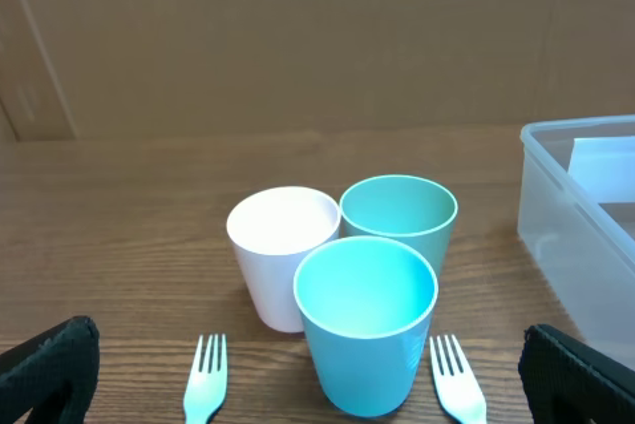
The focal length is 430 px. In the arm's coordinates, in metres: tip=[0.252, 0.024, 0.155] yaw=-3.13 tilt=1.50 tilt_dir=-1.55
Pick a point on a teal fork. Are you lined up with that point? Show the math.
Teal fork: at (207, 379)
Spot straight below the gripper: below the picture
Offset right in the picture ≈ -0.078 m
Offset up in the picture ≈ 0.109 m
Picture right, in the arm's axes = (cos(yaw), sin(yaw)) = (cos(-3.13), sin(-3.13)) = (-1.000, -0.012)
Picture up, in the arm's axes = (-sin(yaw), cos(yaw)) = (0.012, -1.000)
Move = offset right × picture right + offset up × picture up = -0.078 × (-1.000, -0.012) + 0.109 × (0.012, -1.000) = (0.079, -0.108) m
Target = tip + move = (0.252, 0.024) + (0.079, -0.108) = (0.331, -0.084) m
Distance to move = √(0.079² + (-0.108)²) = 0.134 m
Lined up (within 0.02 m)? 0.134 ≥ 0.02, so no
